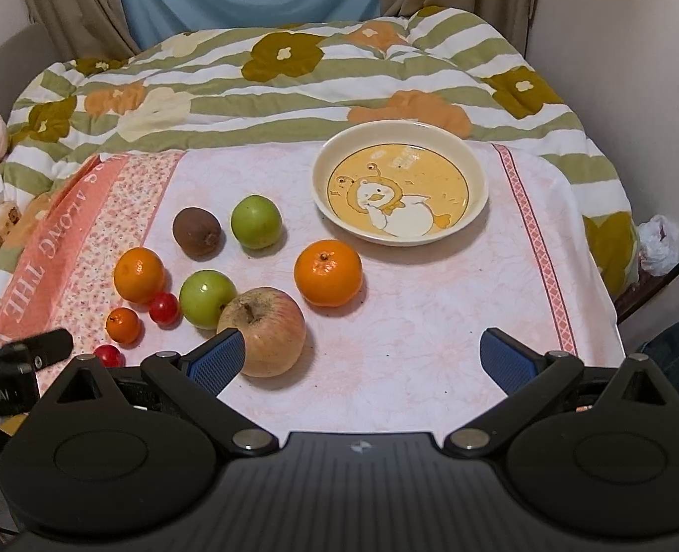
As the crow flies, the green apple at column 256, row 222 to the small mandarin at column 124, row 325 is 17 centimeters.
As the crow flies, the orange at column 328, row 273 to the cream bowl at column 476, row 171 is 22 centimeters.
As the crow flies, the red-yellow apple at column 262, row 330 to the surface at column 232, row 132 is 70 centimeters.
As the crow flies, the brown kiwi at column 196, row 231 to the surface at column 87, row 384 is 31 centimeters.
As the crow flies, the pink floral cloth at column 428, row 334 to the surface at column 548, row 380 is 25 centimeters.
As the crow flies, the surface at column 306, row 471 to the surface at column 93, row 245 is 48 centimeters.
